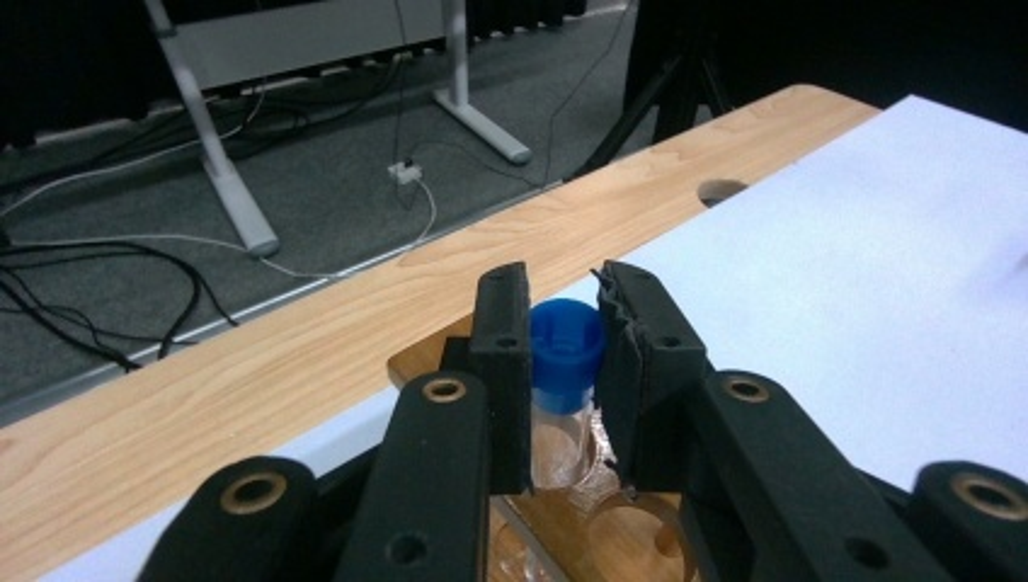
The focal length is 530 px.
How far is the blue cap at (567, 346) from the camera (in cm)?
9.8
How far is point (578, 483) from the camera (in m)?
0.100
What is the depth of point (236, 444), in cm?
23.5
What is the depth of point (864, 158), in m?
0.395
